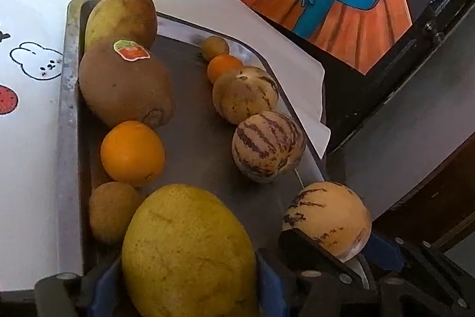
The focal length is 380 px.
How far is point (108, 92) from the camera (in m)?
0.198
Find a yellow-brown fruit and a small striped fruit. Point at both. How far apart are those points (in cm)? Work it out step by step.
Yellow-brown fruit: at (245, 91), depth: about 26.7 cm
Small striped fruit: at (267, 142), depth: about 23.3 cm
Gap in the image plane: about 4.0 cm
Depth gap = 26.7 - 23.3 = 3.4 cm
Distance = sqrt(gap in the image plane^2 + depth gap^2) = sqrt(4.0^2 + 3.4^2) = 5.2 cm
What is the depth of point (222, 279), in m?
0.122
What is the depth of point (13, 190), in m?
0.166
